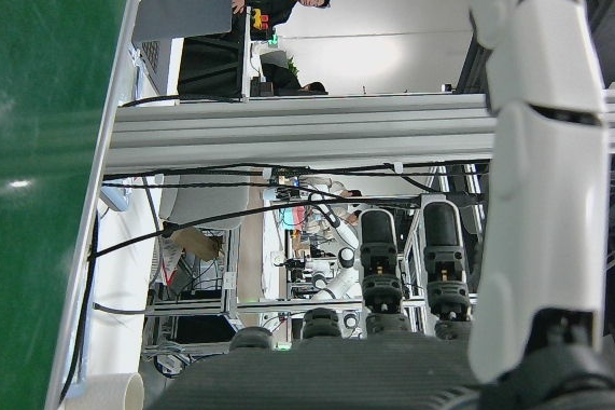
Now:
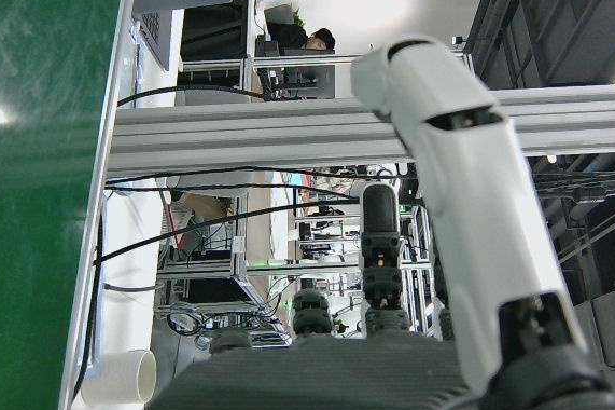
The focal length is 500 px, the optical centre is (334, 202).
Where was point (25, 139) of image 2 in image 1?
[36, 86]
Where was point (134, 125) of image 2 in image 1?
[134, 123]
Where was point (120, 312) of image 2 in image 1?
[108, 335]
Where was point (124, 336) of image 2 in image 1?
[111, 359]
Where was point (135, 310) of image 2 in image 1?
[123, 334]
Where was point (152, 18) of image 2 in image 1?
[151, 48]
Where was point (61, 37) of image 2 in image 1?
[75, 3]
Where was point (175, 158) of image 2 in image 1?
[174, 153]
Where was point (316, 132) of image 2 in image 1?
[314, 130]
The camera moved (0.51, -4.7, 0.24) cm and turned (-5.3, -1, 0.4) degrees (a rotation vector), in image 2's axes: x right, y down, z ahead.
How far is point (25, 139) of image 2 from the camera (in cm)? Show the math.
In image 1: (36, 86)
Lens distortion: small
Without the rotation = (36, 86) rotated by (5.3, 1, -0.4) degrees = (39, 40)
Shift in y = 40 - 139 = -99 px
Pixels from centre = 40 - 202 = -162 px
Depth = (focal length × move down - pixels from centre × move ahead) / shift = (500 × (-4.7) - (-162) × 0.24) / (-99) = (-2350 - (-38.88)) / (-99) = -2311.12 / (-99) = 23.3 cm
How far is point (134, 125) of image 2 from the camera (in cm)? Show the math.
In image 1: (134, 123)
Lens distortion: small
Without the rotation = (134, 123) rotated by (5.3, 1, -0.4) degrees = (140, 77)
Shift in y = 77 - 125 = -48 px
Pixels from centre = 77 - 202 = -125 px
Depth = (focal length × move down - pixels from centre × move ahead) / shift = (500 × (-4.7) - (-125) × 0.24) / (-48) = (-2350 - (-30)) / (-48) = -2320 / (-48) = 48.3 cm
